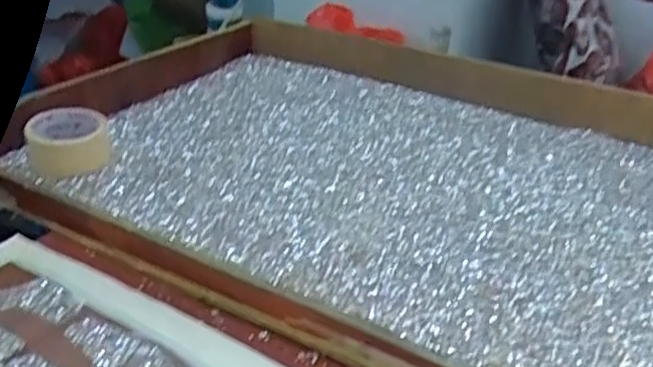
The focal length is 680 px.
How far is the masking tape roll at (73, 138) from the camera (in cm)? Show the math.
Endpoints: (25, 142), (111, 142)
True size ≈ 10.4 cm
Size in pixels = 111 - 25 = 86 px
Depth = focal length × true size / size in pixels = 680 × 10.4 / 86 = 82.2 cm
